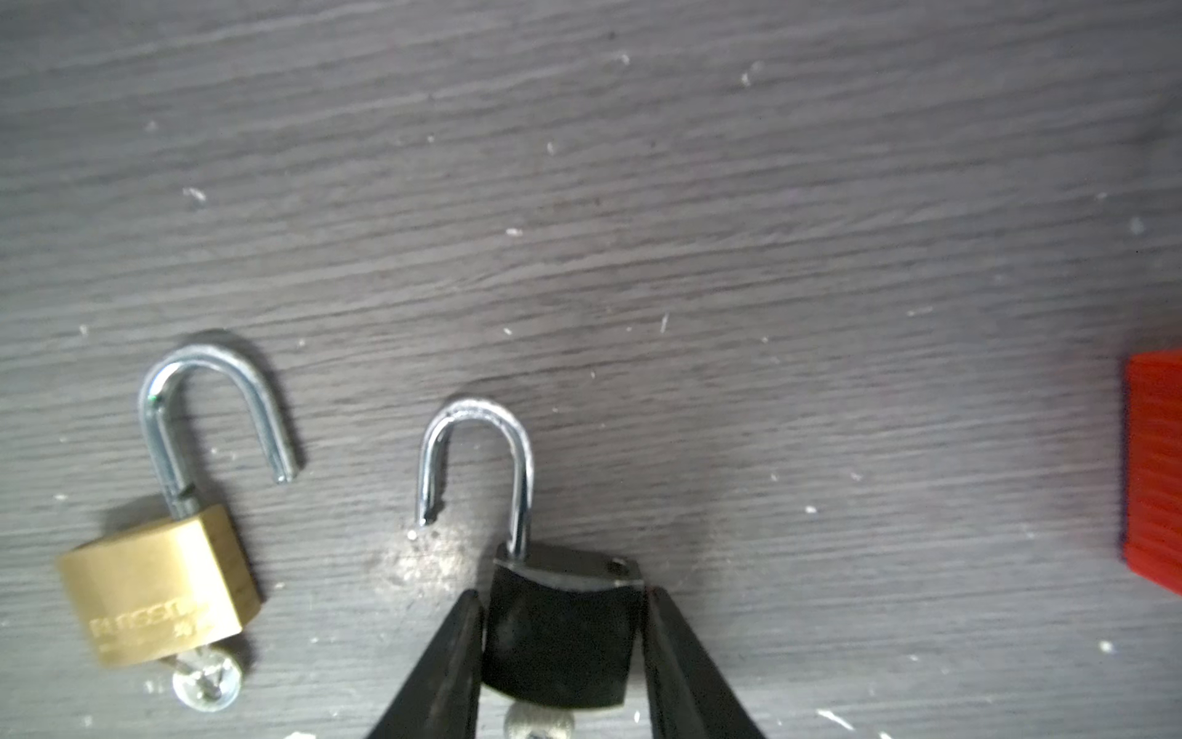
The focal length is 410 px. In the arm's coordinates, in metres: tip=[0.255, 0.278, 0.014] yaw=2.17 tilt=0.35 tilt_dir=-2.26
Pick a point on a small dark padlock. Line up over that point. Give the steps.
Small dark padlock: at (568, 596)
Going straight down, the gripper lands at: (559, 611)
Gap right in the picture: about 0.002 m
Gap up in the picture: about 0.010 m
Picture right, in the arm's axes = (cos(yaw), sin(yaw)) = (cos(2.17), sin(2.17)) = (-0.564, 0.826)
Picture up, in the arm's axes = (-sin(yaw), cos(yaw)) = (-0.826, -0.564)
Move = gap right * picture right + gap up * picture up = 0.002 * (-0.564, 0.826) + 0.010 * (-0.826, -0.564) = (-0.009, -0.004) m
Target = tip + move = (0.255, 0.278) + (-0.009, -0.004) = (0.246, 0.274) m
Distance to move = sqrt((-0.009)^2 + (-0.004)^2) = 0.010 m
Lined up already (within 0.02 m)? 0.010 < 0.02, so yes
